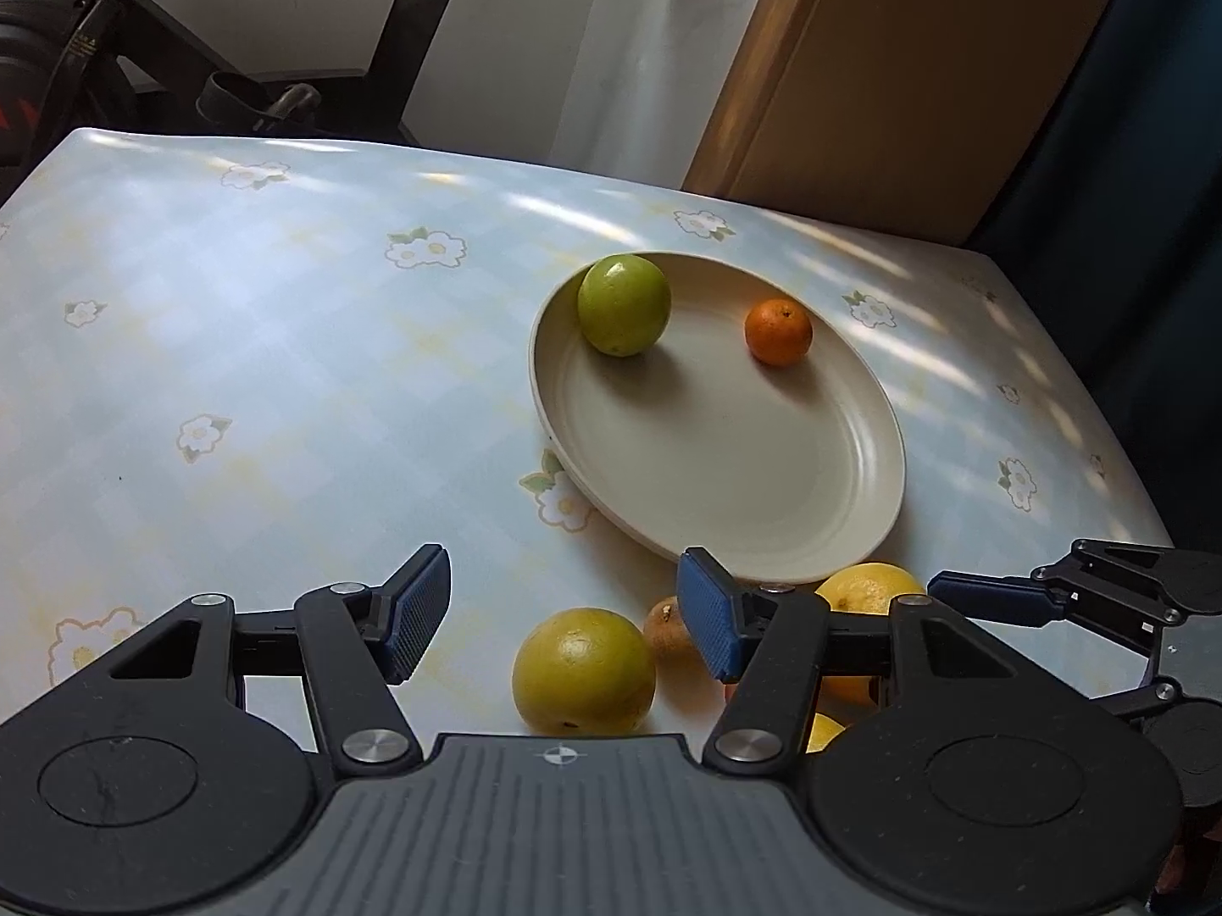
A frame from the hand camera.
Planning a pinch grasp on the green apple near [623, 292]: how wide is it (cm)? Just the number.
4.4
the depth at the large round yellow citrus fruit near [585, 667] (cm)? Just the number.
17.6
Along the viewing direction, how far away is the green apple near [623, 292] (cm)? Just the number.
29.0
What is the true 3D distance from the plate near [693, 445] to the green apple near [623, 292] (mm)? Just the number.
78
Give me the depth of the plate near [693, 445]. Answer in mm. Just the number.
295
